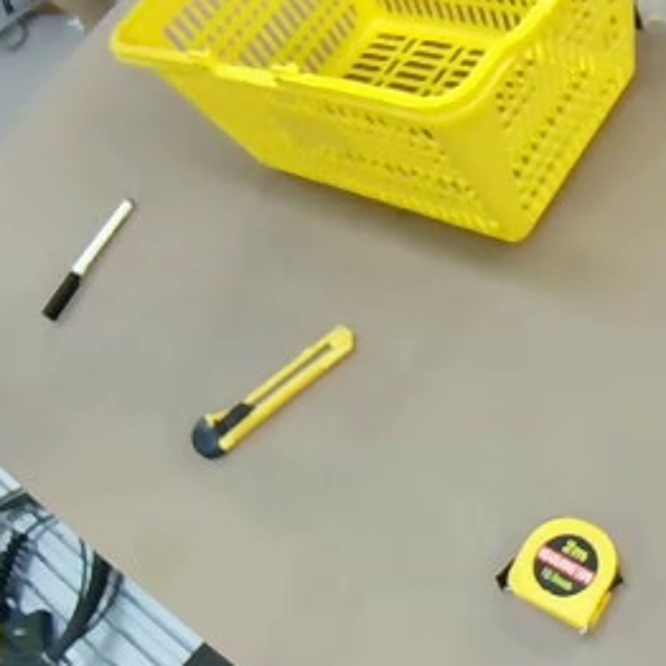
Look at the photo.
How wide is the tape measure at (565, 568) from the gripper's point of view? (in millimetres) Best guess: 60 millimetres.
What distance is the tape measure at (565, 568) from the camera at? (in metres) 0.535 metres from the camera.
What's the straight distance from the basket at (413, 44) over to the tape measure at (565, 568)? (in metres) Best guess: 0.514 metres.
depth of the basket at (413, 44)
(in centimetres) 77.6 centimetres from the camera.
